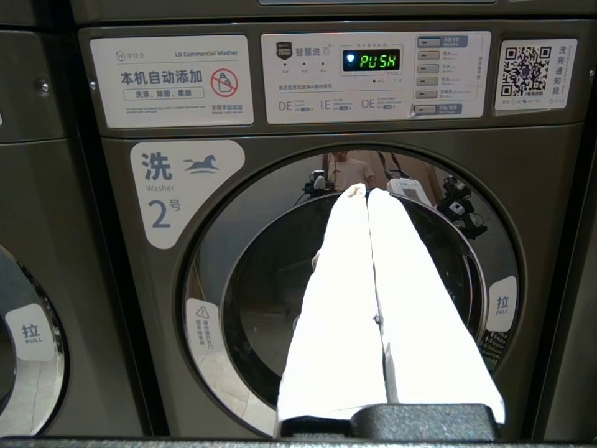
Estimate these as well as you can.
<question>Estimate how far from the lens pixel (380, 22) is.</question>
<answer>Approximately 18.7 inches.</answer>
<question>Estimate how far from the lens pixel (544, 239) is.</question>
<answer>Approximately 23.5 inches.</answer>
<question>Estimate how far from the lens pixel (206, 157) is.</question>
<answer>Approximately 21.3 inches.</answer>
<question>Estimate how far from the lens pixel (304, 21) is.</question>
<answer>Approximately 18.8 inches.</answer>
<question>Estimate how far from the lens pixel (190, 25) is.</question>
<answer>Approximately 19.0 inches.</answer>
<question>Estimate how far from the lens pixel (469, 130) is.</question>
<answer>Approximately 20.8 inches.</answer>
